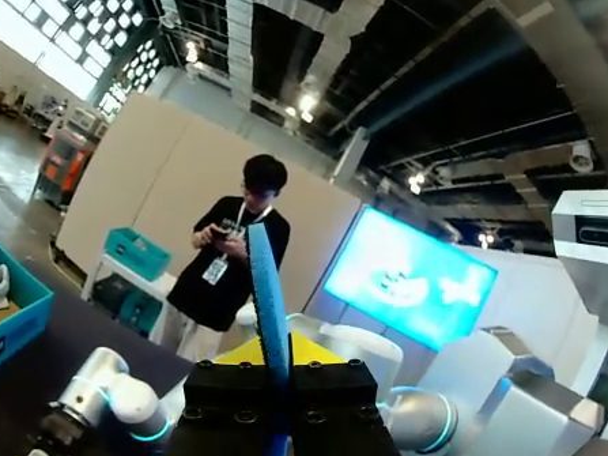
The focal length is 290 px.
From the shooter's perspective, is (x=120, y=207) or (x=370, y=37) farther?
(x=370, y=37)

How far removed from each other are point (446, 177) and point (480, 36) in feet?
12.70

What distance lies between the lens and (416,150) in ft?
18.57

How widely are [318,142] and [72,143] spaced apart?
5.54m

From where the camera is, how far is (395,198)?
23.619 feet

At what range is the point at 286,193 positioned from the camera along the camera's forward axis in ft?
7.06

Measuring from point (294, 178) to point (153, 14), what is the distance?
6959mm

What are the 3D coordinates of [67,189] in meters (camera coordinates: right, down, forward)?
(-3.342, -0.533, 3.044)

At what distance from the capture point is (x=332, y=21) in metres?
3.02

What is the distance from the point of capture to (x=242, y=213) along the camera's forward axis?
144.2 centimetres

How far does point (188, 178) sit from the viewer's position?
2.18 metres

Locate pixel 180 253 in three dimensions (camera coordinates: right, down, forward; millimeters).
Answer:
(-995, 213, 2168)

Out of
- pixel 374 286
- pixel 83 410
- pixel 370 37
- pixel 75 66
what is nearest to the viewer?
pixel 83 410

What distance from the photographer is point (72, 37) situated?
148.81 inches

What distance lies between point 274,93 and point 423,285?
6.07 m

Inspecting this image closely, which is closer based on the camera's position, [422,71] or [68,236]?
[68,236]

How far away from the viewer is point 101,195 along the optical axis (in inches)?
82.98
